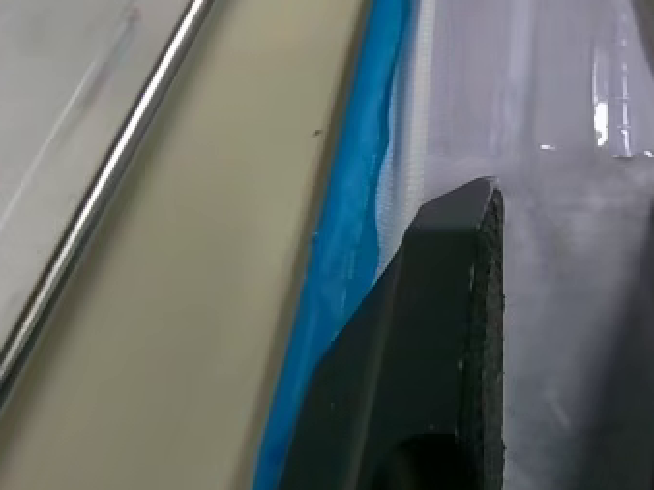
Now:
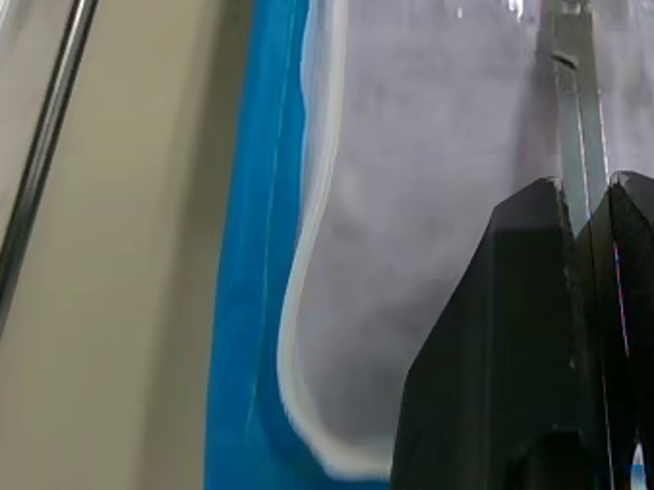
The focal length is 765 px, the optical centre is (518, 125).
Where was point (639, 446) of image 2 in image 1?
on the gripper
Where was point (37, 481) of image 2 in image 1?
out of view
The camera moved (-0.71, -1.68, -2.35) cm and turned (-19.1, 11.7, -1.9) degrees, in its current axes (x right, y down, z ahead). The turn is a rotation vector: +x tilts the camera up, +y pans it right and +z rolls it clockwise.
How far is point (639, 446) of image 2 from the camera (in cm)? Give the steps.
In image 1: it moves with the camera, so can't triangulate
Depth: about 7.8 cm
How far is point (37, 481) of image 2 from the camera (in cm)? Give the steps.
In image 1: out of view, so can't triangulate
Depth: about 11.6 cm
